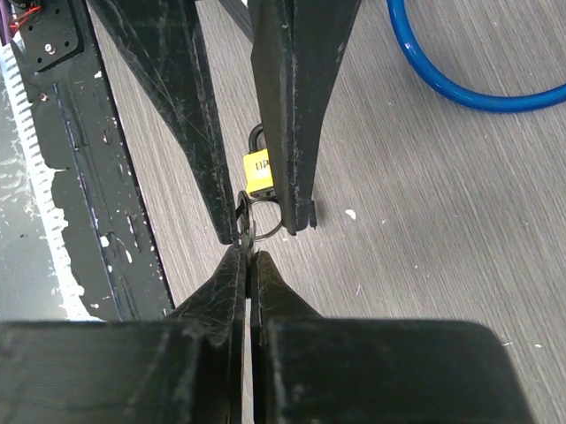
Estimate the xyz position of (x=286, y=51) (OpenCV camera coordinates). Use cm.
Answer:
(0.1, -3.4, 8.2)

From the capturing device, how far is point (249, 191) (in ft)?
1.070

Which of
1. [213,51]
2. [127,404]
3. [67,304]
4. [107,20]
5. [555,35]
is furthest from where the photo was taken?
[67,304]

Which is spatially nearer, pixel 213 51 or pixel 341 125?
pixel 341 125

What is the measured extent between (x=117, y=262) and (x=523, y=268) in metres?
0.368

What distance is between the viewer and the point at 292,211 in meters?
0.115

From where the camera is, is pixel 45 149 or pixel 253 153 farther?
pixel 45 149

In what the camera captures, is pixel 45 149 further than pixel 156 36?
Yes

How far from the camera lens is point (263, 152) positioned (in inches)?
12.84

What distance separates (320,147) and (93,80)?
25.7 cm

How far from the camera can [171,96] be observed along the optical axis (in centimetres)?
8.1

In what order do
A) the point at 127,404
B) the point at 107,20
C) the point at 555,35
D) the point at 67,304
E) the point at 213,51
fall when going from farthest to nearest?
the point at 67,304 > the point at 213,51 > the point at 555,35 > the point at 107,20 > the point at 127,404

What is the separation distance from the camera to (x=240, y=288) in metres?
0.101

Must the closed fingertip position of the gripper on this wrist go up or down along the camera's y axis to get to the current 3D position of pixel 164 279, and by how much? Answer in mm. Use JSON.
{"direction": "down", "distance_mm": 51}

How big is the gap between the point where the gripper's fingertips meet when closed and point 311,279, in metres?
0.202

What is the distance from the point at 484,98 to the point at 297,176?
25.5cm

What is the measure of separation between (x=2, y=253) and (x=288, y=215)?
17.90 inches

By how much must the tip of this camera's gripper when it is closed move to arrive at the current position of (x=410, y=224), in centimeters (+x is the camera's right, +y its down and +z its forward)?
(11.8, -0.7, 17.4)

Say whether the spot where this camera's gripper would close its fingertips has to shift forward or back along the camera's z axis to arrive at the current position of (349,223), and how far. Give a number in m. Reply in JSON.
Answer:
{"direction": "forward", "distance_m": 0.186}

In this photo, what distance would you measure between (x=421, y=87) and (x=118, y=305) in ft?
1.163

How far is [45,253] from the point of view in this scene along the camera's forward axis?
1.342 feet

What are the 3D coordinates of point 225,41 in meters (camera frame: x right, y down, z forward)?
(-0.056, -0.163, 0.362)

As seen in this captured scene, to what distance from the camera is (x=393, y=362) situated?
3.3cm

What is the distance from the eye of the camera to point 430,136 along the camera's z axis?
0.319m

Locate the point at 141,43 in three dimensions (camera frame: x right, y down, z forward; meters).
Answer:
(-0.028, -0.033, 0.072)

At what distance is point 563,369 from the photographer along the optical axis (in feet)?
0.975

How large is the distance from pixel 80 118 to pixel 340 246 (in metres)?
0.306
